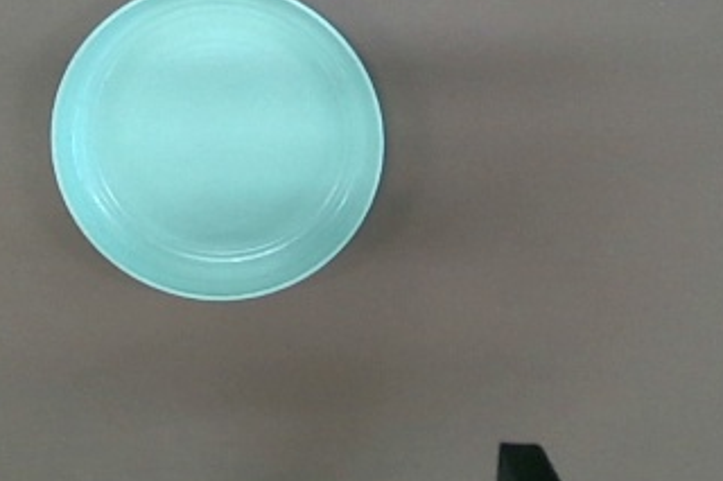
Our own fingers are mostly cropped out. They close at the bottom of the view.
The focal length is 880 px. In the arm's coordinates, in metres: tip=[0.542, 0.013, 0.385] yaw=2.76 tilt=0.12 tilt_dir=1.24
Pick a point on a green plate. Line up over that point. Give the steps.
Green plate: at (215, 136)
Going straight down, the gripper lands at: (277, 99)
Offset right in the picture: about -0.040 m
Offset up in the picture: about -0.022 m
Picture right, in the arm's axes = (cos(yaw), sin(yaw)) = (cos(2.76), sin(2.76)) = (-0.928, 0.372)
Picture up, in the arm's axes = (-sin(yaw), cos(yaw)) = (-0.372, -0.928)
Move = offset right * picture right + offset up * picture up = -0.040 * (-0.928, 0.372) + (-0.022) * (-0.372, -0.928) = (0.045, 0.006) m
Target = tip + move = (0.542, 0.013) + (0.045, 0.006) = (0.587, 0.019) m
Distance to move = sqrt(0.045^2 + 0.006^2) = 0.045 m
Lined up already (within 0.02 m)? 0.045 >= 0.02, so no
